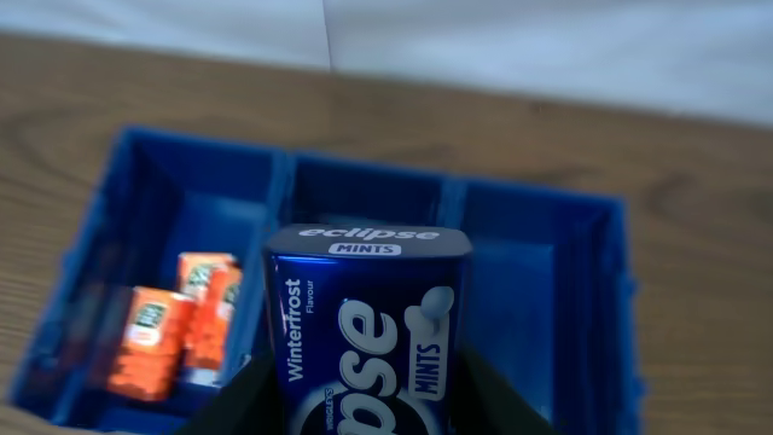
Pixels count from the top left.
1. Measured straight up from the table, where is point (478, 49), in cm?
5.5 cm
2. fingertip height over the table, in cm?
18.4 cm
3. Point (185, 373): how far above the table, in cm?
2.4 cm
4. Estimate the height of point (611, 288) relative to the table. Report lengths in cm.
7.7 cm
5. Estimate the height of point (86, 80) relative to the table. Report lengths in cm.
0.0 cm
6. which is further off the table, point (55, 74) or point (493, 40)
Point (493, 40)
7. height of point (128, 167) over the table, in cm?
8.1 cm
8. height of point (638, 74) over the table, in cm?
5.2 cm
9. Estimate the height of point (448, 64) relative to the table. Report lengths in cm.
3.4 cm
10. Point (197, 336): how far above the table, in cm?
3.4 cm
